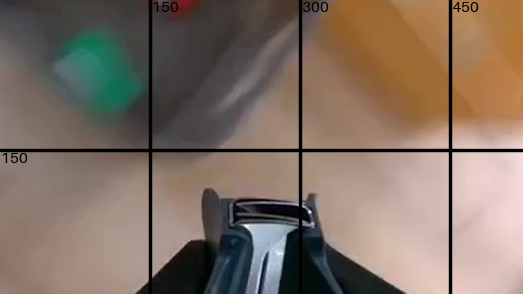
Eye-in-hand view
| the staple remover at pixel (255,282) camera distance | 9.0 cm. |
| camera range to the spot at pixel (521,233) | 38.9 cm. |
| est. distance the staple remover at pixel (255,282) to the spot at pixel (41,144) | 16.0 cm. |
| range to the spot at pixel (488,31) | 36.7 cm. |
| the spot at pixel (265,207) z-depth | 9.5 cm. |
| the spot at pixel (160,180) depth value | 23.4 cm. |
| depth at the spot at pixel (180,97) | 24.2 cm. |
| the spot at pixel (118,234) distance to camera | 22.0 cm. |
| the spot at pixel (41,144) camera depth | 20.5 cm. |
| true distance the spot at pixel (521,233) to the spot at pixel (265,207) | 37.3 cm. |
